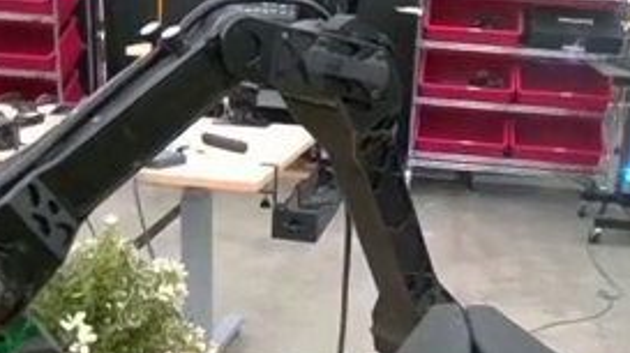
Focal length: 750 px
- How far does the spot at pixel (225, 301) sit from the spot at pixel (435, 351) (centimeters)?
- Around 300.2 centimeters.
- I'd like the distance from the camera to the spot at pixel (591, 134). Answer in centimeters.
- Somewhere near 436.5 centimeters.
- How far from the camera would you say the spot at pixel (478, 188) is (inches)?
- Looks like 185.3 inches.
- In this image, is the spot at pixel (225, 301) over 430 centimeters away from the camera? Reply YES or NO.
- NO
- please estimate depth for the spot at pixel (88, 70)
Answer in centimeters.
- Its depth is about 508.1 centimeters.
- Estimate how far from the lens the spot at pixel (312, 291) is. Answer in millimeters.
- Approximately 3149 millimeters.
